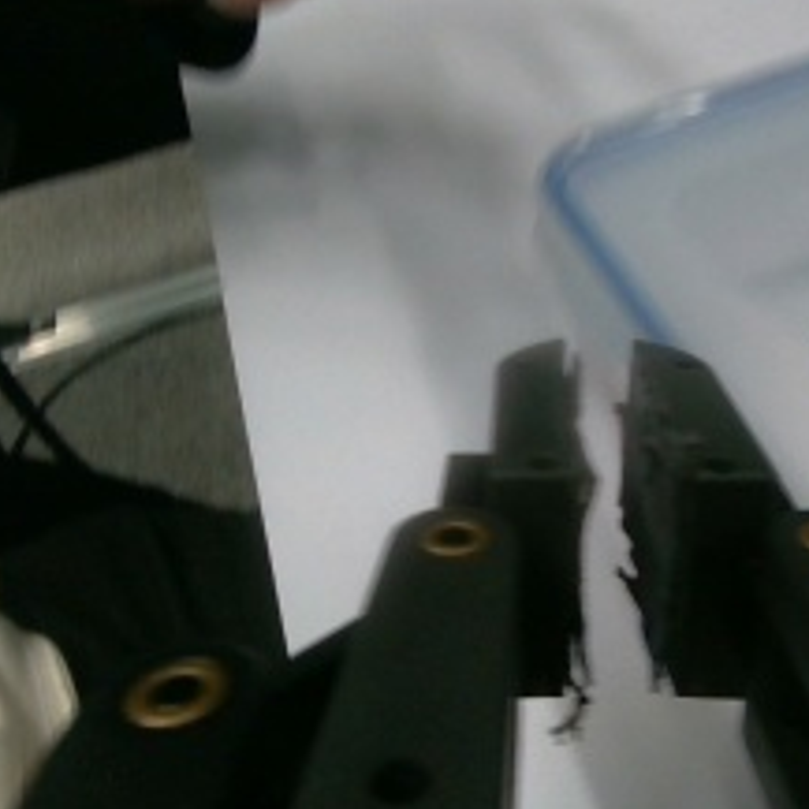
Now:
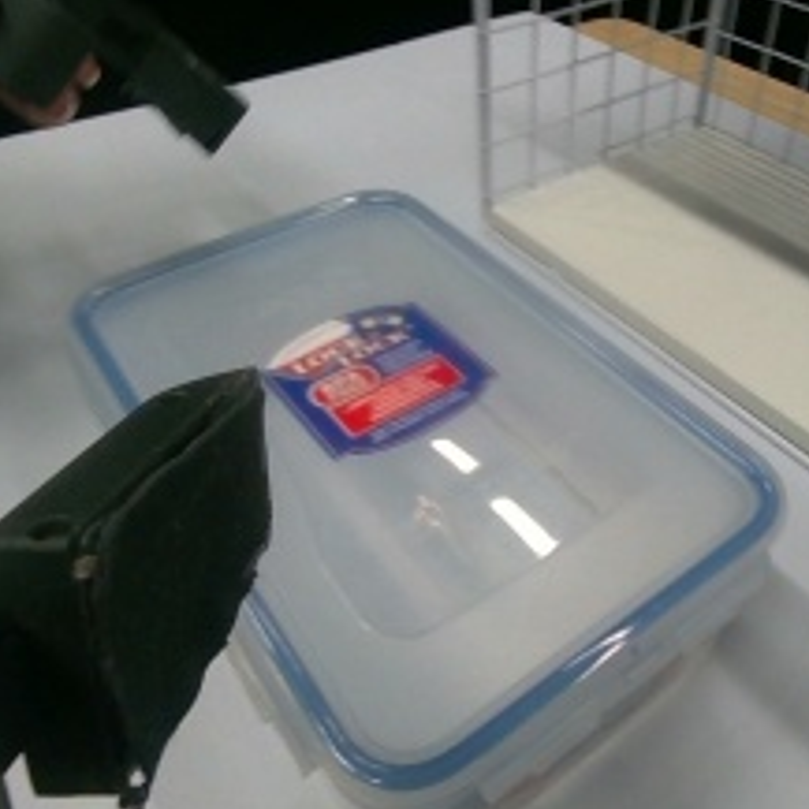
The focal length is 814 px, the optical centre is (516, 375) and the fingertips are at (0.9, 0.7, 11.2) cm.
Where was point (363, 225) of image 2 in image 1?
out of view
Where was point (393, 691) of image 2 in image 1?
out of view
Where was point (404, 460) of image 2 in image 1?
out of view
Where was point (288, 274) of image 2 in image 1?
out of view
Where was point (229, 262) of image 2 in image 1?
[761, 118]
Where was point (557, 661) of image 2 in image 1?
out of view
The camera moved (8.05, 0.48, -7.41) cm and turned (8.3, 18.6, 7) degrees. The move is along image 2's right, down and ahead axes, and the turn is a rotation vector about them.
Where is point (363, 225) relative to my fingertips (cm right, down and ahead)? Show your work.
Same point in image 1: out of view, so can't triangulate
Depth by eye ~ 27.9 cm
Right of the camera = (x - centre x) * depth / focal length = (363 - 516) * 27.9 / 814 = -5.2 cm
Down from the camera = (y - centre y) * depth / focal length = (225 - 375) * 27.9 / 814 = -5.1 cm
Offset = (right, down, depth) - fingertips = (-5.2, -5.1, 27.9) - (0.9, 0.7, 11.2) = (-6.1, -5.8, 16.7) cm
Is that point where the fingertips would close? no
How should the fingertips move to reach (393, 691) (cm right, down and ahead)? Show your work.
Same point in image 1: out of view, so can't triangulate
Depth by eye ~ 15.5 cm
Right of the camera = (x - centre x) * depth / focal length = (393 - 516) * 15.5 / 814 = -2.3 cm
Down from the camera = (y - centre y) * depth / focal length = (691 - 375) * 15.5 / 814 = 6.0 cm
Offset = (right, down, depth) - fingertips = (-2.3, 6.0, 15.5) - (0.9, 0.7, 11.2) = (-3.2, 5.3, 4.3) cm
Is that point where the fingertips would close? no
